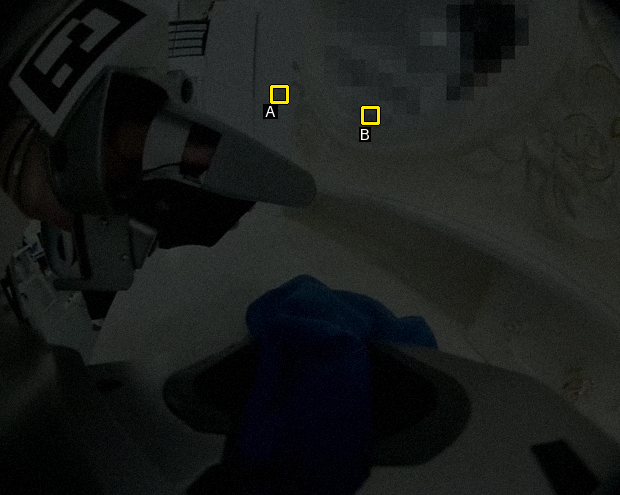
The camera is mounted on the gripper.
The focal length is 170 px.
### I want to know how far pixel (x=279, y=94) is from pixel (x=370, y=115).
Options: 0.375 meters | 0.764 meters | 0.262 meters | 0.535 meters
0.535 meters

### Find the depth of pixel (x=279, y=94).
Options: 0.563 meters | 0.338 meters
0.563 meters

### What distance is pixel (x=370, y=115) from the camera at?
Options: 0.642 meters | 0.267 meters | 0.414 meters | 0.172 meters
0.267 meters

